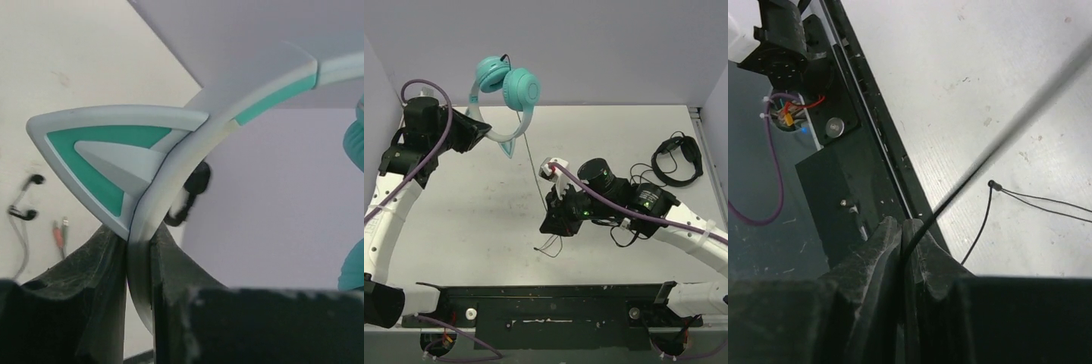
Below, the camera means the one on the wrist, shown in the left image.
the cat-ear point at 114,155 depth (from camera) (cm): 10.2
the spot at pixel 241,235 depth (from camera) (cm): 89.1
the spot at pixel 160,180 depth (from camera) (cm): 10.5
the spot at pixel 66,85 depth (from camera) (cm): 50.3
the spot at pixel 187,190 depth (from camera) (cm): 86.5
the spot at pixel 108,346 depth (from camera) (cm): 8.8
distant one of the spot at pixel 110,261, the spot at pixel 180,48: spot at pixel 180,48
